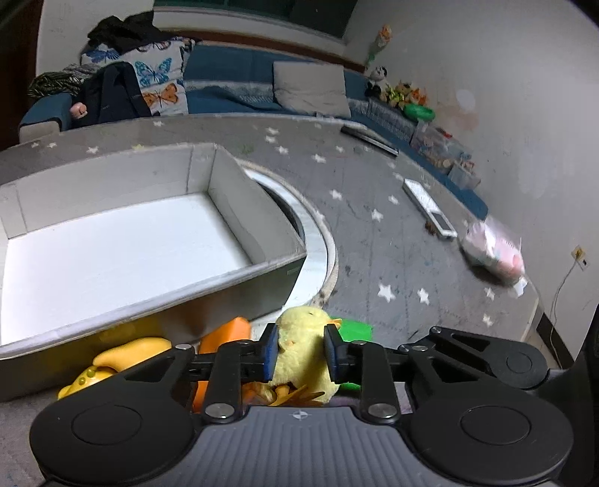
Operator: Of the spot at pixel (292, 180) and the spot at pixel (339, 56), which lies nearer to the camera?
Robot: the spot at pixel (292, 180)
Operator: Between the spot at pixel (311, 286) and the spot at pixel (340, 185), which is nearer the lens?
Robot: the spot at pixel (311, 286)
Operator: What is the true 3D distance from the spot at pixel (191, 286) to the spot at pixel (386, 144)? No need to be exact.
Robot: 67 centimetres
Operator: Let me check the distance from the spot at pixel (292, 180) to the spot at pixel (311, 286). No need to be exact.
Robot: 20 centimetres
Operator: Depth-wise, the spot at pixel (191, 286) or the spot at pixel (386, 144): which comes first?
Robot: the spot at pixel (191, 286)
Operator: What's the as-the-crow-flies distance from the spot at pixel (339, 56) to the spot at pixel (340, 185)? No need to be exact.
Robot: 270 centimetres
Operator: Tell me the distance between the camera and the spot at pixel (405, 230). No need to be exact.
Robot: 42 centimetres
